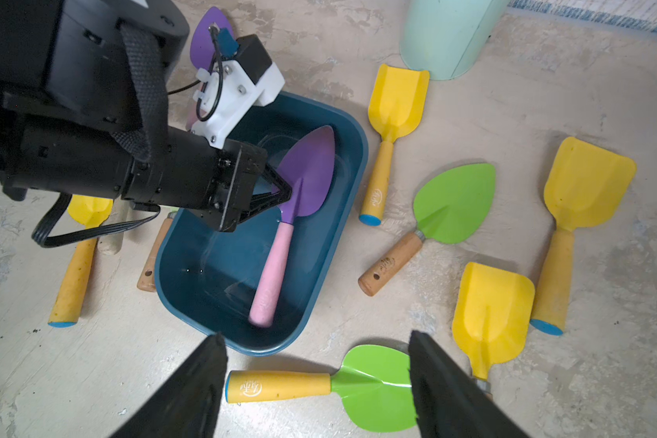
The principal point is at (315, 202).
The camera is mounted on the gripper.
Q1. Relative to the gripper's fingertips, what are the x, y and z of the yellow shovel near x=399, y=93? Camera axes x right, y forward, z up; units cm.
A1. (11.4, 26.4, 18.5)

